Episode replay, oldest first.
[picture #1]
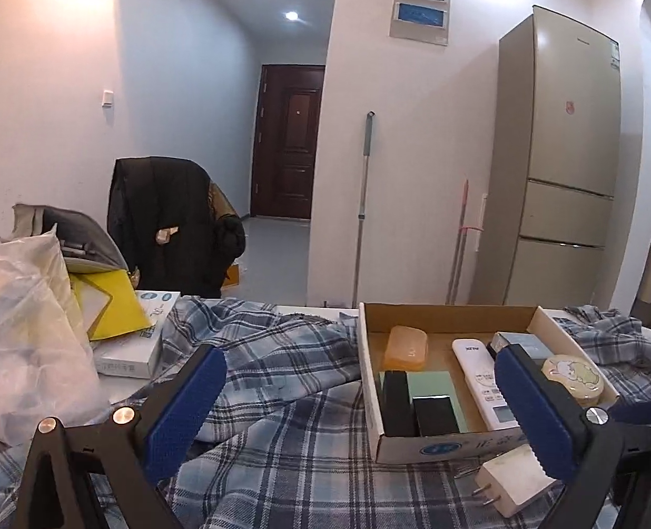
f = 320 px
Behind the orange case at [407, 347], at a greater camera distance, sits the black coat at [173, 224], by 96.3 centimeters.
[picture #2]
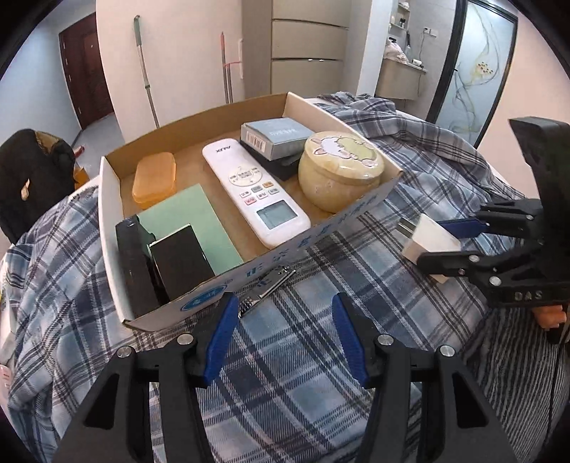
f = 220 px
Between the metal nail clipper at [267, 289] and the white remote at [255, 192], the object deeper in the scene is the white remote.
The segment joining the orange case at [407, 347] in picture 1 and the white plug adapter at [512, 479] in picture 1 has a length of 17.6 centimeters.
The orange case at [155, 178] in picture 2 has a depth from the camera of 17.0 centimeters.
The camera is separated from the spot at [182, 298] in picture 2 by 10.1 centimeters.
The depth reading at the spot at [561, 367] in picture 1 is 23.2 centimeters.
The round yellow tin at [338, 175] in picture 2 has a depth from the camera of 15.0 centimeters.
